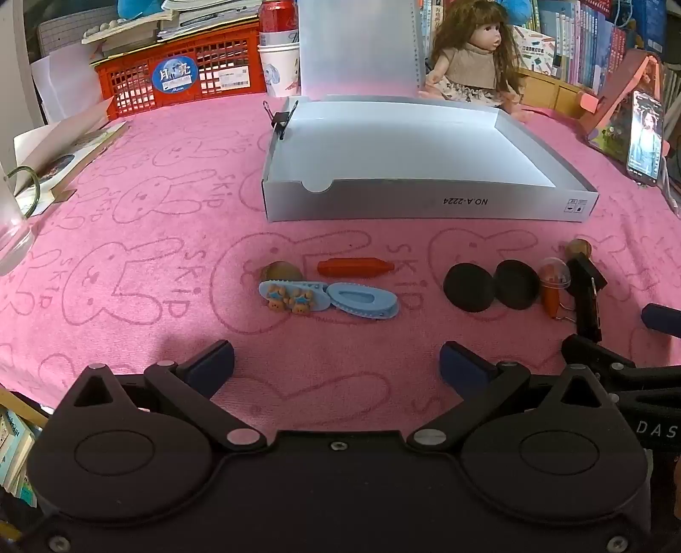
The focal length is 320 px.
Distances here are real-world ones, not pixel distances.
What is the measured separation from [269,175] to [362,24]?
1.396 ft

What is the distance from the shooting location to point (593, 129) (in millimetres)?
408

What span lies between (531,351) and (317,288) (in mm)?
131

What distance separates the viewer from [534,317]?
174 mm

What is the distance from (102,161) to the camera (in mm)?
343

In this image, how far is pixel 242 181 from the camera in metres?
0.275

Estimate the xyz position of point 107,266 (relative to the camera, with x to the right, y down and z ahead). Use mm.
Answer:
(-179, -1, 199)

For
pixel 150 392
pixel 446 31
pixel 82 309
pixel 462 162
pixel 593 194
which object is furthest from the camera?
pixel 446 31

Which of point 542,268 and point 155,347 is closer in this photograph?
point 155,347

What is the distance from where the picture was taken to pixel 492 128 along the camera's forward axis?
39.2cm

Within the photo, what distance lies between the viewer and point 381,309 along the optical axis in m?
0.167

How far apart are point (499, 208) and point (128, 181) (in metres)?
0.376

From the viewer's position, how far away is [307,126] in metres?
0.360

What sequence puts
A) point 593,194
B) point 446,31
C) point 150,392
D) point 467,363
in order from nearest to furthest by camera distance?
point 150,392, point 467,363, point 593,194, point 446,31

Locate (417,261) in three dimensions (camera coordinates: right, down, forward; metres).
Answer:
(0.052, -0.004, 0.205)

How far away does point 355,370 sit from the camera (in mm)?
154

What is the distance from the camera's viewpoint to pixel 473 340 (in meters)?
0.164

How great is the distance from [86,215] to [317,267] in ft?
0.864

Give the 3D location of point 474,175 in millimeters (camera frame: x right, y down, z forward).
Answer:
(136, -93, 289)

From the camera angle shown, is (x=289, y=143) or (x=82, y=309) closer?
(x=82, y=309)

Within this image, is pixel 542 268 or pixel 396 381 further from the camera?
pixel 542 268

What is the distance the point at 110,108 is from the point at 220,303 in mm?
664

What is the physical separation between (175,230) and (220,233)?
0.136ft
